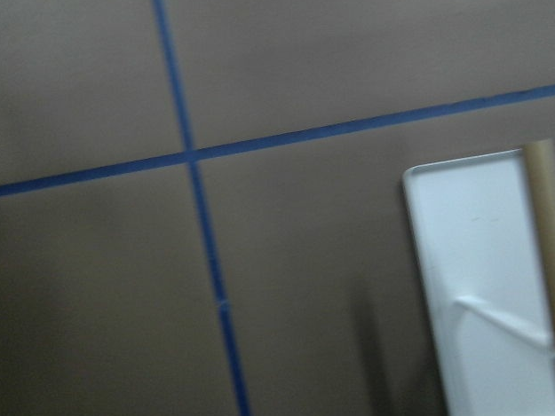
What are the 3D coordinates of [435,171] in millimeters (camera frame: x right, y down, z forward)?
(138, -32, 360)

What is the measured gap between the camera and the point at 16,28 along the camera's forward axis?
1.219 feet

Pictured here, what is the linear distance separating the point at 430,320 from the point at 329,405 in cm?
11.6

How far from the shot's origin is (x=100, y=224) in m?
0.369

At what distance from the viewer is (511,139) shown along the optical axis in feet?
1.184

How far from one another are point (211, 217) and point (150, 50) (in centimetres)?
15.9

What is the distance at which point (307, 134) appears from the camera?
0.365 meters

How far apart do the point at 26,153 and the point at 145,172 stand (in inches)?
4.30

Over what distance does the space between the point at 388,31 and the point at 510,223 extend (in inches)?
7.83

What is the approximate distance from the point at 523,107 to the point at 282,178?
22.0 cm

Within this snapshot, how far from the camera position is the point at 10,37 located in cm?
37.2

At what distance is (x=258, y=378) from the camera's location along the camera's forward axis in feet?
1.197

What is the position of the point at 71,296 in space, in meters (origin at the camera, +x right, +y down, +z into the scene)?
(-0.184, 0.079, 0.369)

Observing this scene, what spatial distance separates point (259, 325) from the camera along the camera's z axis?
1.197 feet

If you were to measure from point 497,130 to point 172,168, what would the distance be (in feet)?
0.944

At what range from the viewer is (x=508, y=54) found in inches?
14.23

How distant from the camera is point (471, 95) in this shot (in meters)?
0.362

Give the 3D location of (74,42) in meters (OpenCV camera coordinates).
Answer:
(-0.182, -0.149, 0.370)
